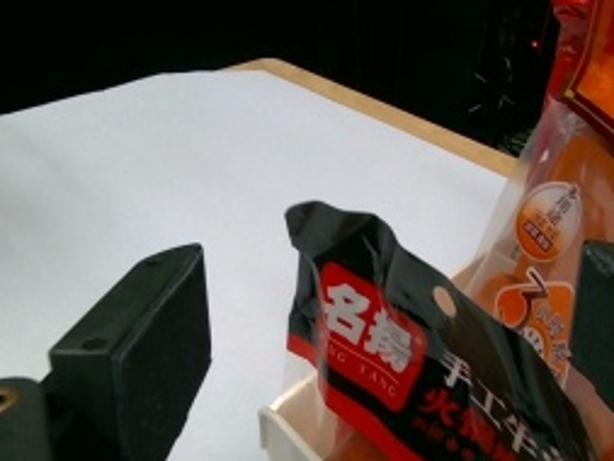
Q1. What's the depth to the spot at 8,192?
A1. 45.2 centimetres

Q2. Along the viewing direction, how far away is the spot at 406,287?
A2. 13.7 centimetres

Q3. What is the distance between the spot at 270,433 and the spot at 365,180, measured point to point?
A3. 30.8 centimetres

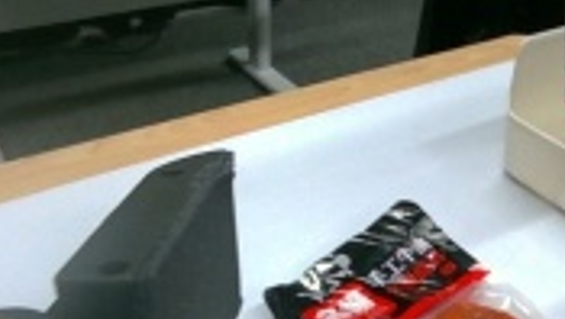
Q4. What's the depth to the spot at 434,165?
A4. 48.8 centimetres

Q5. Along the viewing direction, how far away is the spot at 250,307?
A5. 36.8 centimetres

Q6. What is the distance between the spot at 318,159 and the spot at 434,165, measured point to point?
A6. 8.2 centimetres

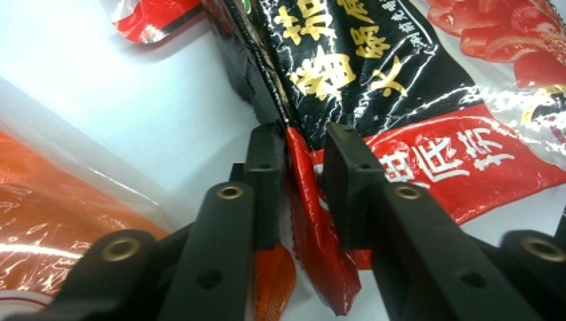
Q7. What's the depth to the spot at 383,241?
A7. 6.9 centimetres

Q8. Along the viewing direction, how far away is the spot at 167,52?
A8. 12.1 centimetres

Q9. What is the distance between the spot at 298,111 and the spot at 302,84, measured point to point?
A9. 1.0 centimetres

